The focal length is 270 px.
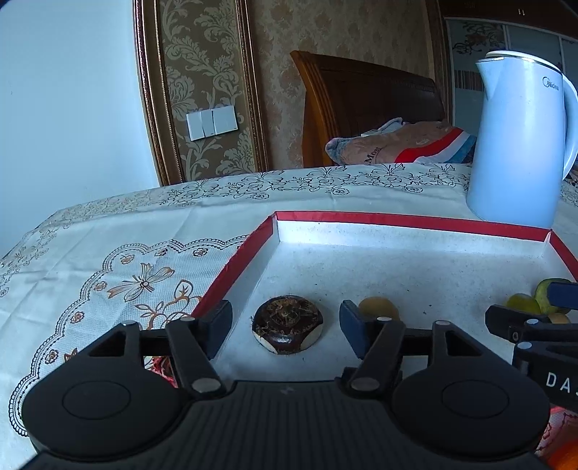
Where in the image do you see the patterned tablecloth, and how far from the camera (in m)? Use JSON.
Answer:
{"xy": [108, 260], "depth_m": 0.292}

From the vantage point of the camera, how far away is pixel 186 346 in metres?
0.08

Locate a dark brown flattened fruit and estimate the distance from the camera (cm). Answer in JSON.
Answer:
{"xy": [287, 324], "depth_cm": 15.9}

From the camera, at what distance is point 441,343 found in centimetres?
7.7

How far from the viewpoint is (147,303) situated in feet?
0.72

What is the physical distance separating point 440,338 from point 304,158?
1.15 meters

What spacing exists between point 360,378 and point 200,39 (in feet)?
3.11

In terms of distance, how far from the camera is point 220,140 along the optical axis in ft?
2.77

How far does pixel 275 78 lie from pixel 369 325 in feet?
3.58

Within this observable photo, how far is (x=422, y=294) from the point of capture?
0.19 meters

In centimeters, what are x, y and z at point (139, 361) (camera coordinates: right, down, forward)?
(-4.5, 3.7, 6.9)

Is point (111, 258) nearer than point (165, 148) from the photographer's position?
Yes

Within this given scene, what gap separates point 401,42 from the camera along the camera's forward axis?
4.885 ft

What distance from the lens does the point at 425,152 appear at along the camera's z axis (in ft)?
3.38

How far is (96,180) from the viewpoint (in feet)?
2.19

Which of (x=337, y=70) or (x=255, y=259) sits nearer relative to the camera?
(x=255, y=259)

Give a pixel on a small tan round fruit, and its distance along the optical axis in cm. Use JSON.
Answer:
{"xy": [379, 307], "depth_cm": 16.2}

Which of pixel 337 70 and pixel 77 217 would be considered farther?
pixel 337 70

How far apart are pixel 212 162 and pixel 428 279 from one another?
799mm

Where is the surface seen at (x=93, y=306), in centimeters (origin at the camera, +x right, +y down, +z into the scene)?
(-19.7, 6.7, 21.9)

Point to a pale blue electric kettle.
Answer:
[520, 145]
